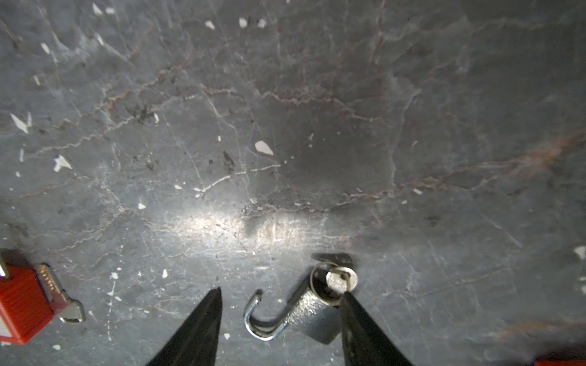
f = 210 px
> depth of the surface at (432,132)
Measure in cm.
8.8
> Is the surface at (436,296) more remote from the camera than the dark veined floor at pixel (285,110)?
Yes
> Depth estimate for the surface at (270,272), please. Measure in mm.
123
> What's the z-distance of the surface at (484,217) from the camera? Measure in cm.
9.8
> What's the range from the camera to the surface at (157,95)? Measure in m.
0.094
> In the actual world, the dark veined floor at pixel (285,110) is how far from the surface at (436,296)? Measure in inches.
5.0
